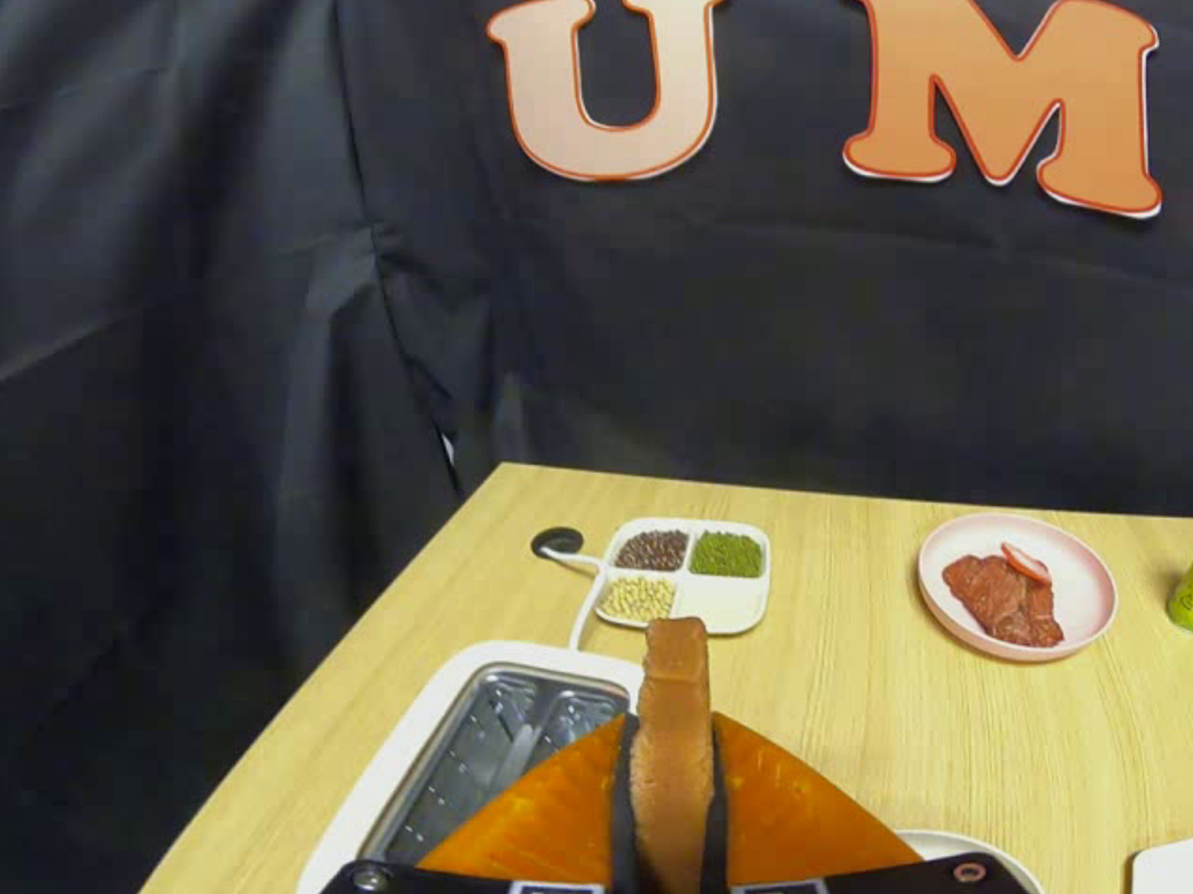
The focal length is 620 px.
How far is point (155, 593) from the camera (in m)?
0.590
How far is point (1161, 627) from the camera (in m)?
0.438
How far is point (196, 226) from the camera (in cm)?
52.7
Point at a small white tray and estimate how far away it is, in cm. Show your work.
Position in the image: (725, 601)
Edges: (602, 569), (769, 581)
Span in pixels = √((769 - 602)² + (581 - 569)²) = 167 px
Actual span ≈ 15.3 cm
Depth = focal length · actual span / span in pixels = 620 · 15.3 / 167 = 56.8 cm
